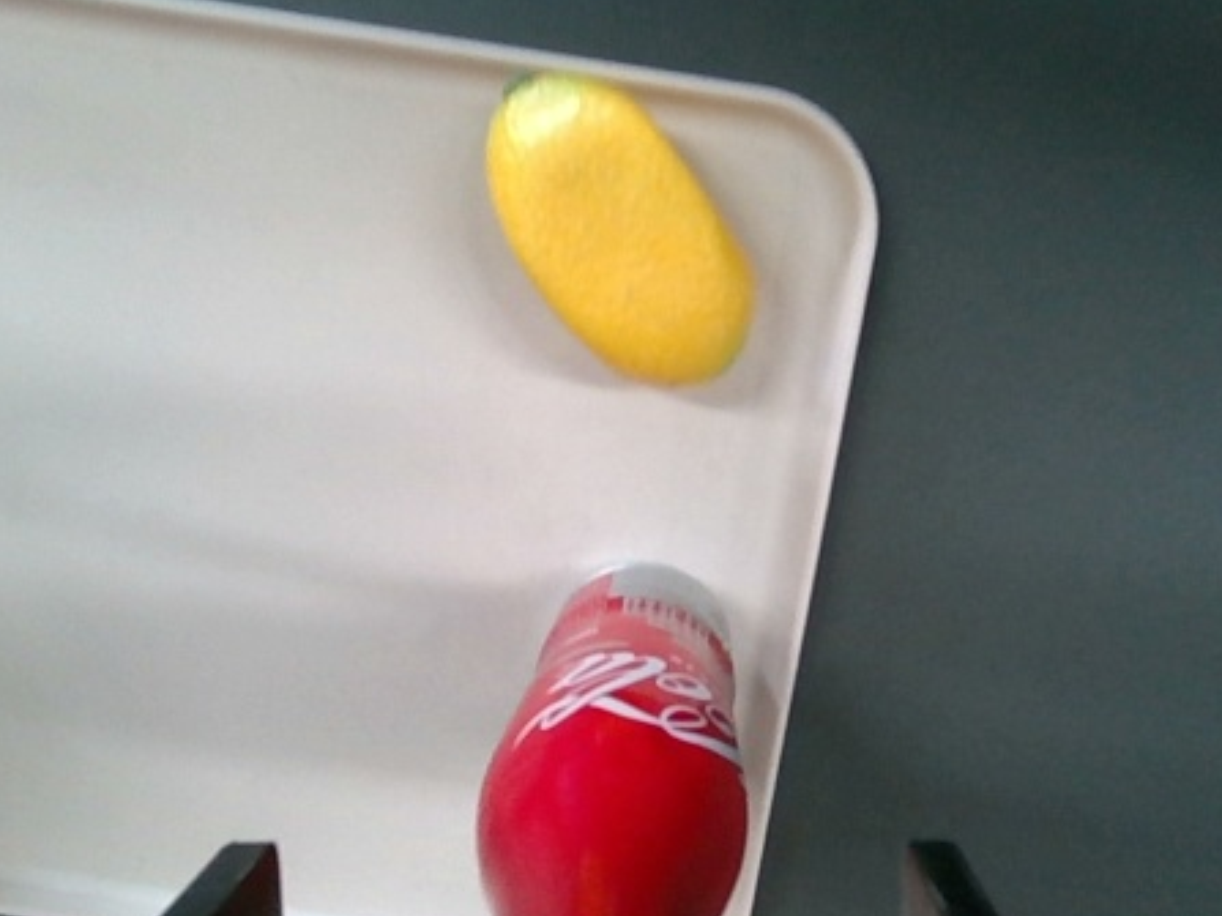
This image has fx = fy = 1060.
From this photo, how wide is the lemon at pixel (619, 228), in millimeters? Roughly 45 millimeters.
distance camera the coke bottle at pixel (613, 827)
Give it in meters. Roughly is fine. Roughly 0.17 meters.
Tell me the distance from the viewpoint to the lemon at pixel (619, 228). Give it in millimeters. Roughly 241 millimeters.
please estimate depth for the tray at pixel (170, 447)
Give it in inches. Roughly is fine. Roughly 12 inches.
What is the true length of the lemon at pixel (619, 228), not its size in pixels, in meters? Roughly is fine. Roughly 0.08 meters.
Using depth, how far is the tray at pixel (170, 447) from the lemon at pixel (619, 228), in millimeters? Roughly 149 millimeters.
